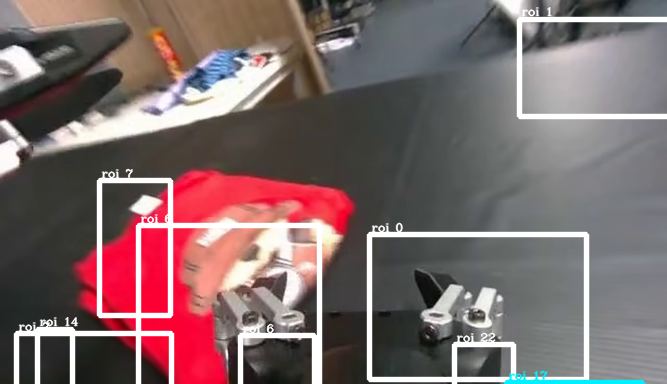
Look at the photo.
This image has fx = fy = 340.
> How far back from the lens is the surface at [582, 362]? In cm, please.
20.0
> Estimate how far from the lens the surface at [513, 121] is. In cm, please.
45.3
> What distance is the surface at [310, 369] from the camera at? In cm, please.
12.7
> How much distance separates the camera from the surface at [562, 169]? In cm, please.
34.9
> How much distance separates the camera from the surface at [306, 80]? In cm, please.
123.8
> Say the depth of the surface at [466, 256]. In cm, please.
28.5
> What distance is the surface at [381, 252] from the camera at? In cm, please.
31.2
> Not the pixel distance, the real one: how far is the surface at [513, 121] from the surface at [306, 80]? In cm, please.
91.4
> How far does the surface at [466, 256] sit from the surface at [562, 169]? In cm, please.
15.9
